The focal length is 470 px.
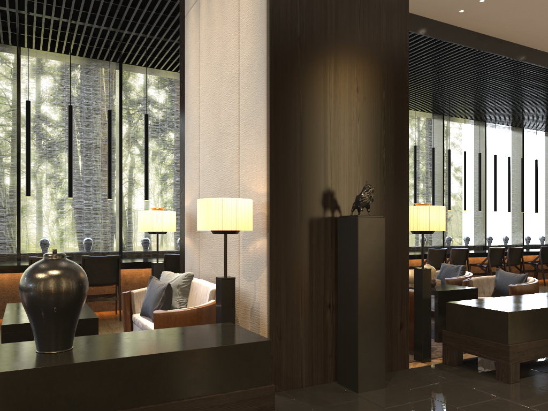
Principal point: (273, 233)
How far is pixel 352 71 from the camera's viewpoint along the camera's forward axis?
11.6 ft

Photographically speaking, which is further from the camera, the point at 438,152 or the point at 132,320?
the point at 438,152

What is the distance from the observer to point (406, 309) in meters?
3.80

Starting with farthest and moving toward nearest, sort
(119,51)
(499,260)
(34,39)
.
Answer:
(499,260) > (119,51) > (34,39)

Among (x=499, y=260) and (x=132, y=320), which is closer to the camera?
(x=132, y=320)

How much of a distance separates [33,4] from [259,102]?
4782 millimetres

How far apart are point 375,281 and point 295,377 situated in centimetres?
87

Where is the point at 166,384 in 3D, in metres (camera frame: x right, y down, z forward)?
(-0.51, 0.72, 2.27)

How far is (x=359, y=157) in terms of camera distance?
11.7 feet

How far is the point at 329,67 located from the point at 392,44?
65 centimetres

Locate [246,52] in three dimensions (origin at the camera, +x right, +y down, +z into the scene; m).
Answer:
(-0.21, -1.38, 3.62)

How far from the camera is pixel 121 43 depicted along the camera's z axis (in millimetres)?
7662

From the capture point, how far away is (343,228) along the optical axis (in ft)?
11.0

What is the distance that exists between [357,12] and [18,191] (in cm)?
589

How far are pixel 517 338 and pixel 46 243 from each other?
669 cm

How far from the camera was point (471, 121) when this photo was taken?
39.2 ft

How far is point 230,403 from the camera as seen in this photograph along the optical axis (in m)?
2.40

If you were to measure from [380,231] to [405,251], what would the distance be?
0.61m

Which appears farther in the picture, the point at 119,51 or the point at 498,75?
the point at 498,75

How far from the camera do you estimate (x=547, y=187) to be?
13.4m

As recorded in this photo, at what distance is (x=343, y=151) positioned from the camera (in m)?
3.51

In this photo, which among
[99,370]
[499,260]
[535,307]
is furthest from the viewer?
[499,260]

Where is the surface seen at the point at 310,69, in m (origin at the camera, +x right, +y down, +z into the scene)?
(0.26, -1.17, 3.38)
